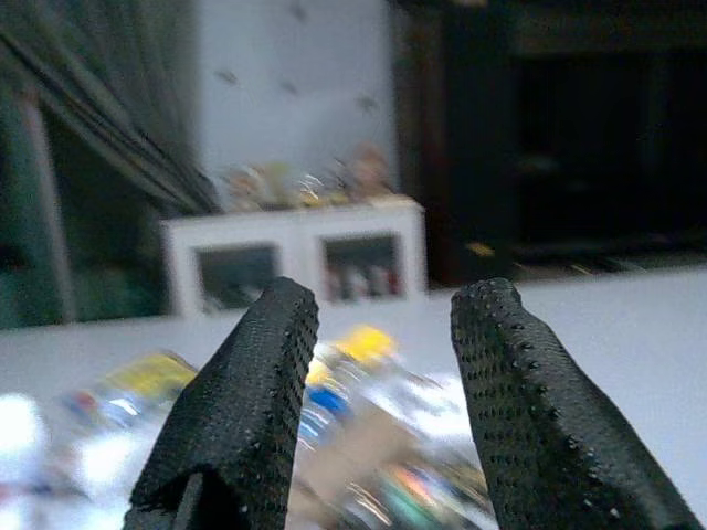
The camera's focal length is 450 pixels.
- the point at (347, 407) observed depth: 43.5 cm
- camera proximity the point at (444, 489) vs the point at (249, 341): The point at (249, 341)
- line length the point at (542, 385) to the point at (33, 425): 52.2 cm
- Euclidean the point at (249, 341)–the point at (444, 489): 30.6 cm
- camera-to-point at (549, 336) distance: 7.4 cm
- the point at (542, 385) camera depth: 6.4 cm
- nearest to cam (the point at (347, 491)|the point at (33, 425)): The point at (347, 491)
